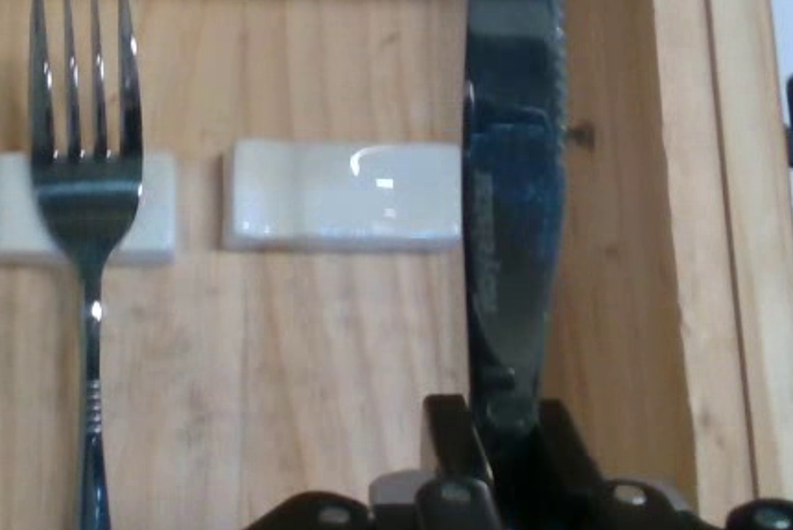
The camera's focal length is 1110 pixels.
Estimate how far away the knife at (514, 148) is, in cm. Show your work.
Real span ≈ 1.5 cm
Endpoints: (463, 148), (563, 148)
Apparent span = 563 − 463 = 100 px
Depth = focal length × real span ÷ apparent span = 1110 × 1.5 ÷ 100 = 16.6 cm
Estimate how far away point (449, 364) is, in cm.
36.2
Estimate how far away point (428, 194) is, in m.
0.356
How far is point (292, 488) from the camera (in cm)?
34.8
